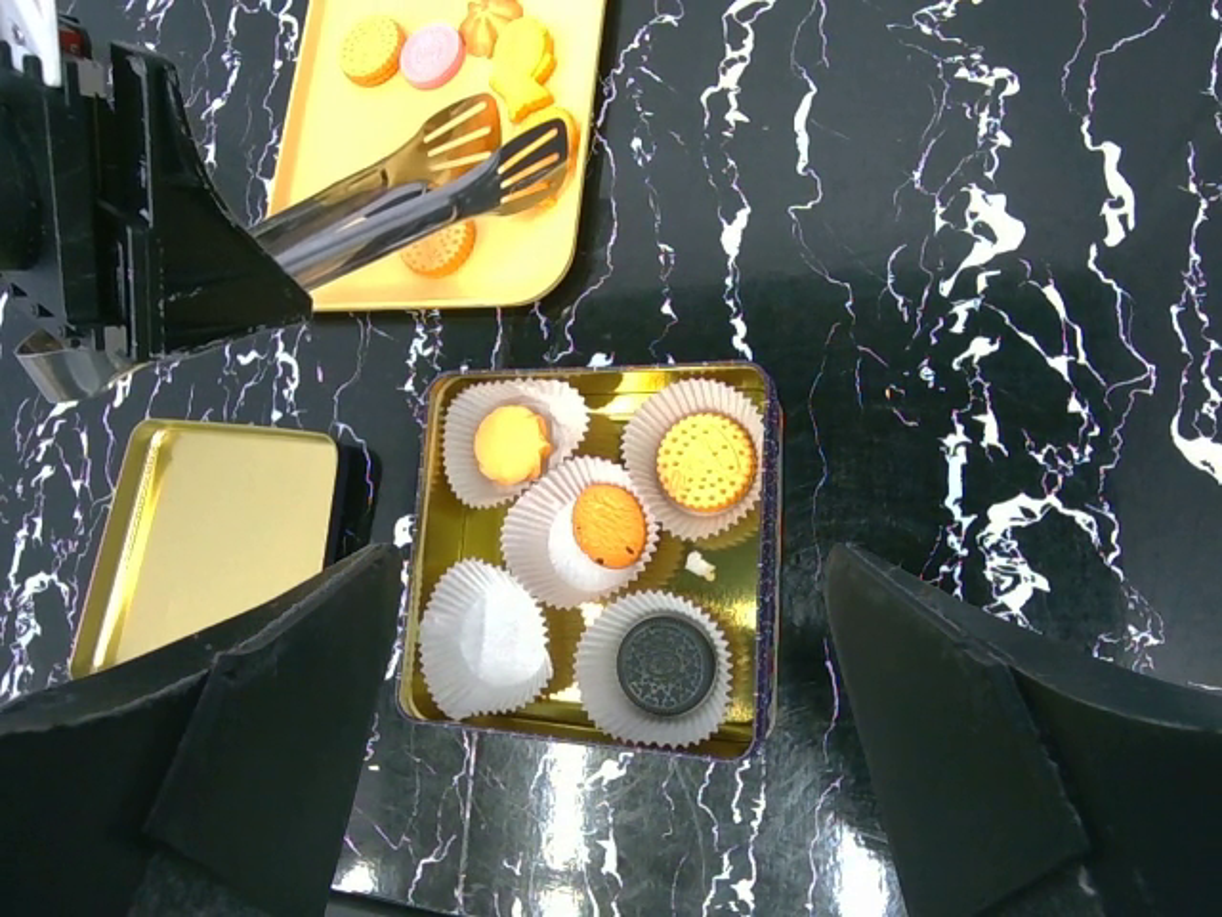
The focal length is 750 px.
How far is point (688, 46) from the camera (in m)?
0.428
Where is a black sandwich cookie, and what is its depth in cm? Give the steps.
Location: (667, 663)
Edges: (630, 629), (700, 700)
Size in the image = √((700 - 630)² + (700 - 629)²) = 100 px
True size ≈ 4.5 cm
Distance = focal length × true size / size in the image = 750 × 4.5 / 100 = 33.8 cm
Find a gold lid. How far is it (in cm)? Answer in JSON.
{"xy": [210, 547], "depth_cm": 46.6}
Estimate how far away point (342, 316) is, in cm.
46.9
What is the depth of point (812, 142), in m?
0.394
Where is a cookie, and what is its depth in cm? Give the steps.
Location: (611, 520)
Edges: (609, 484), (609, 568)
Size in the image = 568 - 484 = 84 px
True size ≈ 4.1 cm
Distance = focal length × true size / size in the image = 750 × 4.1 / 84 = 36.6 cm
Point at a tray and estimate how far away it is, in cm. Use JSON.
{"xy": [333, 132], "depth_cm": 49.5}
